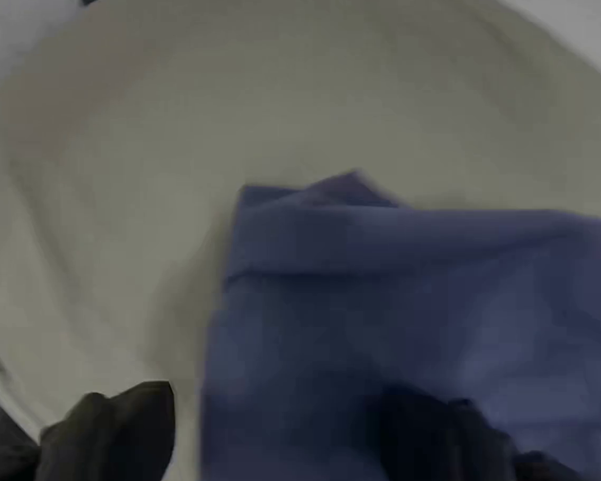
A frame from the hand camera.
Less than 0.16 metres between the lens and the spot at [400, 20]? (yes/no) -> No
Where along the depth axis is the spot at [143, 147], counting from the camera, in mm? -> 189 millimetres
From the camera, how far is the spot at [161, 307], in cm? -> 16.3 centimetres
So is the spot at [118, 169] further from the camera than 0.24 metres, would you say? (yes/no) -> No
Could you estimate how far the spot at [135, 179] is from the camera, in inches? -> 7.2 inches
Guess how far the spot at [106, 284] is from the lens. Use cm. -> 16.3 centimetres
